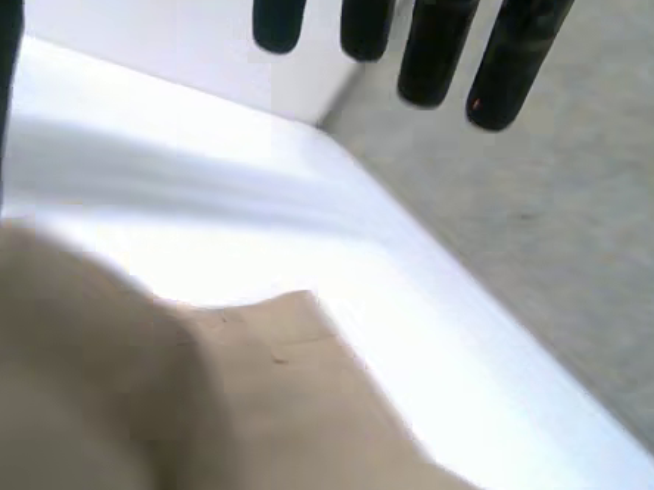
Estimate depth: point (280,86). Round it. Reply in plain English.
81 cm or so.
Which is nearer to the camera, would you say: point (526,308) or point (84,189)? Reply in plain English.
Point (84,189) is closer to the camera.
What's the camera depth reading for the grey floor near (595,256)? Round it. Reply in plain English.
68 cm from the camera.
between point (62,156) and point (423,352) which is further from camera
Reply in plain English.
Point (423,352) is the more distant one.
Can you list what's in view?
Dark gripper fingers, tan fabric, a white surface, a mottled grey surface
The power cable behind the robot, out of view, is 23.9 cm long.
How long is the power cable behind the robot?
The power cable behind the robot is 23.9 cm long.
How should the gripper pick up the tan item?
Gently pinch a loose edge or fold
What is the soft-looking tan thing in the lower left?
Probably a piece of fabric
